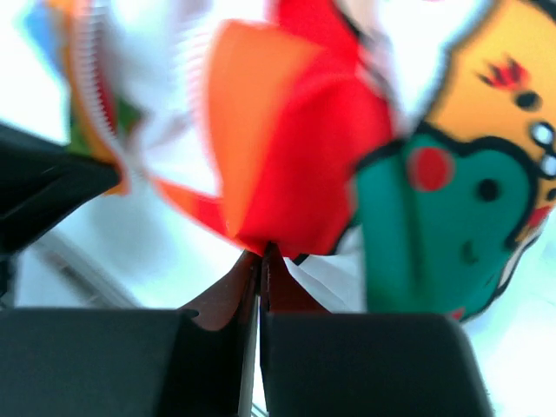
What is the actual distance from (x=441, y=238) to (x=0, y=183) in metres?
0.201

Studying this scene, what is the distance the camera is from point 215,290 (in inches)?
3.62

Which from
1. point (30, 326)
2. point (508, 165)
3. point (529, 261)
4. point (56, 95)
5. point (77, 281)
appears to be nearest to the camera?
point (30, 326)

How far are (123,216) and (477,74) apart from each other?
23.0 cm

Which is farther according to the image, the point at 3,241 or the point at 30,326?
the point at 3,241

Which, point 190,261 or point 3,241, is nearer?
point 3,241

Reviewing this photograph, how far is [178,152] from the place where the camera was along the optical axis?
0.198 m

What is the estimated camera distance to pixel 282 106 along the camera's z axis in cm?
12.4

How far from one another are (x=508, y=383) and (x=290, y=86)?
0.513ft

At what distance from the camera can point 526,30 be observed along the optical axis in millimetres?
113

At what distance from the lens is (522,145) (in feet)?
0.364

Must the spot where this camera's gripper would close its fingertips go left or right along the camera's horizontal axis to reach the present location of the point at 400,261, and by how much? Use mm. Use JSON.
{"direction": "right", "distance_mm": 52}

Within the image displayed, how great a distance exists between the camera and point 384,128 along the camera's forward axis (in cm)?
13.3

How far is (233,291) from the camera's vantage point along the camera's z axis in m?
0.091

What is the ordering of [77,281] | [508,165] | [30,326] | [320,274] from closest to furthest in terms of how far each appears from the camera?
[30,326]
[508,165]
[320,274]
[77,281]

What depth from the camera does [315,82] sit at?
126 mm

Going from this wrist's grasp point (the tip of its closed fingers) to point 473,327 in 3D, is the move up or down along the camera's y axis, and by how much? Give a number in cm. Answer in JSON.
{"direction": "down", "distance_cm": 3.4}

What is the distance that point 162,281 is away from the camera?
0.243m

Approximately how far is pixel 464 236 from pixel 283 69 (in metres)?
0.090

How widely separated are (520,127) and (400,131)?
0.127 ft

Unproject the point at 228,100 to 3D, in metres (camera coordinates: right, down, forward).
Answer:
(-0.020, -0.046, 0.138)

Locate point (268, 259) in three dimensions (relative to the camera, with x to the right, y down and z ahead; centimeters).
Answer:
(-0.4, 1.6, 12.1)

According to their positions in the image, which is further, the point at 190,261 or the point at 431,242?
the point at 190,261

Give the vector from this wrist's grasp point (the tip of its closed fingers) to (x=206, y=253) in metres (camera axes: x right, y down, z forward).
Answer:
(-0.039, 0.009, 0.067)

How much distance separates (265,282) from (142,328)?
0.067 metres

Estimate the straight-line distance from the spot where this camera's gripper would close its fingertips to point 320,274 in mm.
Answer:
39

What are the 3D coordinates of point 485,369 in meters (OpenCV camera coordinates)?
(0.093, 0.070, 0.151)
